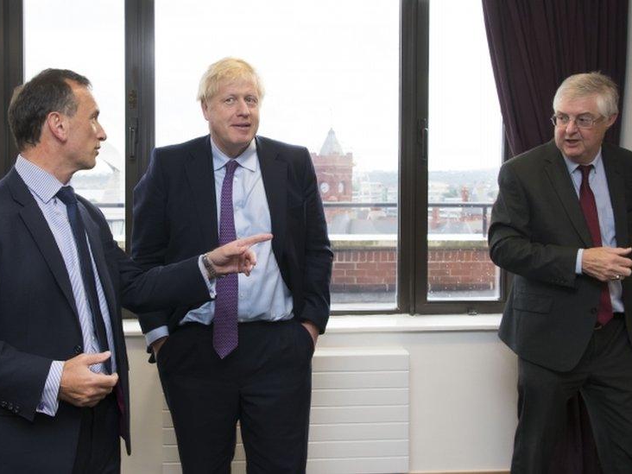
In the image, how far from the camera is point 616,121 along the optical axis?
9.73ft

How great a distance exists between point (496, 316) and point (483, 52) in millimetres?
1228

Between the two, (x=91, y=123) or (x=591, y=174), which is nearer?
(x=91, y=123)

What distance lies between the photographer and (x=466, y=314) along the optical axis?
323 cm

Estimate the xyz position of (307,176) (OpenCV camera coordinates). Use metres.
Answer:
(-0.03, -0.20, 2.29)

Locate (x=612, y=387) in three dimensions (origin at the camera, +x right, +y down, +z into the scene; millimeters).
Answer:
(1004, 508, 2332)

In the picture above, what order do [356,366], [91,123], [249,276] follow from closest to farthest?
1. [91,123]
2. [249,276]
3. [356,366]

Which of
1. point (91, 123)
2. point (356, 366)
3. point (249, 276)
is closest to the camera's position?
point (91, 123)

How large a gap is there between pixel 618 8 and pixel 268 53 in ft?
5.04

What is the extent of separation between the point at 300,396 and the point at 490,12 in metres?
1.86

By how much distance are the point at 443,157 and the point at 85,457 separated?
2.16m

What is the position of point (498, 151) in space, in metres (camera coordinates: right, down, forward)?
(0.86, -0.40, 3.25)

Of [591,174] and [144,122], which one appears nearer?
[591,174]

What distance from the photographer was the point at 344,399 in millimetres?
2908

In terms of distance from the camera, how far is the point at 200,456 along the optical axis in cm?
211

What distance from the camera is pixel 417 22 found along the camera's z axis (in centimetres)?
316

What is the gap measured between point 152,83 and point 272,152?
43.6 inches

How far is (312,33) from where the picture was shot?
10.4 ft

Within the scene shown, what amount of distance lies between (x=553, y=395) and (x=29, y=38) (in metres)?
2.62

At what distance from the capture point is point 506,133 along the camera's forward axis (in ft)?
10.1

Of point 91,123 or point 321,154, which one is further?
point 321,154

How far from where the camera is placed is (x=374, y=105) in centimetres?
320

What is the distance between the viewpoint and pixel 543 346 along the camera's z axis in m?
2.32
